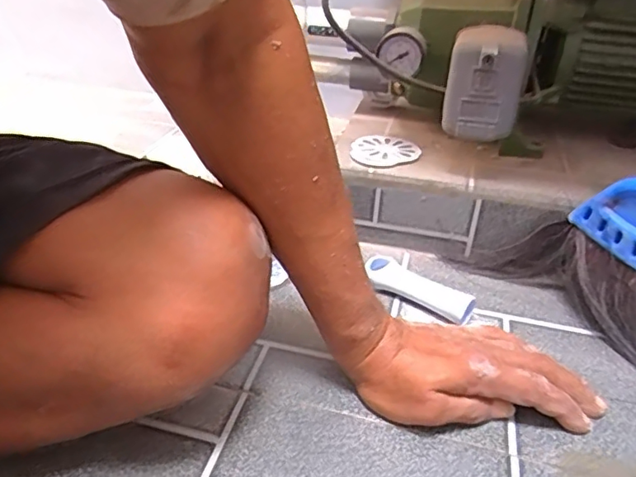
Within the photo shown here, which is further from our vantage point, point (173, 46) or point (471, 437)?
point (471, 437)

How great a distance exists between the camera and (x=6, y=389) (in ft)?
0.974

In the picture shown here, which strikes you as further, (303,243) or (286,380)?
(286,380)

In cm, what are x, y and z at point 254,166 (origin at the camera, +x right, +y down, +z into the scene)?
(-3.8, -4.4, 32.8)

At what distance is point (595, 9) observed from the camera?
0.559 m

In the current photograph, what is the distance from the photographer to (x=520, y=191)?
0.539 metres

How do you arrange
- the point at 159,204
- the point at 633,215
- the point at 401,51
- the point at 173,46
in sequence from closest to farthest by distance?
1. the point at 173,46
2. the point at 159,204
3. the point at 633,215
4. the point at 401,51

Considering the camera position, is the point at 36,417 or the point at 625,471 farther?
the point at 625,471

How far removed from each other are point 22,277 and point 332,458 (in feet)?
0.760

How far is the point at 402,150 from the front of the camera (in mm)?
608

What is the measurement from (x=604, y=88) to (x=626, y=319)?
0.260 meters

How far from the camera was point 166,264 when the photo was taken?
12.05 inches

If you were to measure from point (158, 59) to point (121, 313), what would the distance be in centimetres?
14.4

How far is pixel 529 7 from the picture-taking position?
1.743 feet

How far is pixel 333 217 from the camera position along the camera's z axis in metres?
0.360

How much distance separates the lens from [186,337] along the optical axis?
0.307 m

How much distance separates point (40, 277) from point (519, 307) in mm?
418

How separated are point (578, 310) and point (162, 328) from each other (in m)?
0.398

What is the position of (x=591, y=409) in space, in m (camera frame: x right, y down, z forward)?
(0.203, 0.127, 0.409)

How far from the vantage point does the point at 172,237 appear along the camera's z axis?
312 mm

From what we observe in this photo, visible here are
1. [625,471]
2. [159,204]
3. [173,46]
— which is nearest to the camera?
[173,46]

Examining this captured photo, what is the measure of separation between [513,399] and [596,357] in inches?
5.29

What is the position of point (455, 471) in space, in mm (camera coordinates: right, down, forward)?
(93, 158, 372)
